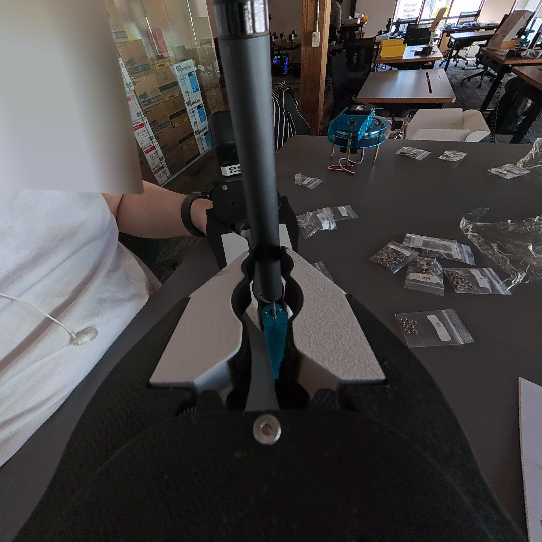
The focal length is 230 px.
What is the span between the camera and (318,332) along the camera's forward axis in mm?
78

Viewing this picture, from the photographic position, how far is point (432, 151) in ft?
1.74

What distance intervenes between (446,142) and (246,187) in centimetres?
68.7

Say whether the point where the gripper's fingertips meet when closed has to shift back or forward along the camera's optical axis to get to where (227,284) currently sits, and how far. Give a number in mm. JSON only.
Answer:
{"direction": "back", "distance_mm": 51}

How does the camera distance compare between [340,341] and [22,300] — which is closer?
[340,341]

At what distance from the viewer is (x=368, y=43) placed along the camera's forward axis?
10.270 feet

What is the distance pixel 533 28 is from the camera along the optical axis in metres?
3.49

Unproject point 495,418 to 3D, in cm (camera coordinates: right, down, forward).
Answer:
(18.7, 12.3, 18.9)

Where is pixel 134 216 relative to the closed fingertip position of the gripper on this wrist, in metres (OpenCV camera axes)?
(-0.224, -0.077, 0.223)

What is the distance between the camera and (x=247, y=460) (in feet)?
0.15

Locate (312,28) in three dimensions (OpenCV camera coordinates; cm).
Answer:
(47.3, -279.3, 261.8)

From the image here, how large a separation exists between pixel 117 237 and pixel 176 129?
3271 mm

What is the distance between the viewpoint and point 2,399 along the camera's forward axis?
7.27 inches

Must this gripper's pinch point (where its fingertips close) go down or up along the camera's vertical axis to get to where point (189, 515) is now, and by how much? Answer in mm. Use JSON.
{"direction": "down", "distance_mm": 55}

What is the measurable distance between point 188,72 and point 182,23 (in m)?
0.44

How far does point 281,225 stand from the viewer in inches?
9.36

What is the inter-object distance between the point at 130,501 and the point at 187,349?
0.118ft

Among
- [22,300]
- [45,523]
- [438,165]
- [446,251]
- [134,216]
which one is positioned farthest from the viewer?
[438,165]

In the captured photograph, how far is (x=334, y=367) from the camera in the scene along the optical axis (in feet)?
0.22

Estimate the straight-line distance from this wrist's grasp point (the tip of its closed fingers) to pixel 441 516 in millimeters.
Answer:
130

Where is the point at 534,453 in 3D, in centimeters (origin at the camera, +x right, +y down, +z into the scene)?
(19.9, 13.8, 17.2)

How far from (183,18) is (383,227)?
3.81 metres

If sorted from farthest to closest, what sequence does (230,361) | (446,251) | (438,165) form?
1. (438,165)
2. (446,251)
3. (230,361)

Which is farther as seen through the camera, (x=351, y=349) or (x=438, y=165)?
(x=438, y=165)

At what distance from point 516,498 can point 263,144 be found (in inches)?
11.03

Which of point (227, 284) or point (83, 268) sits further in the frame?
point (83, 268)

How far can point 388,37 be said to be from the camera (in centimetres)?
463.8
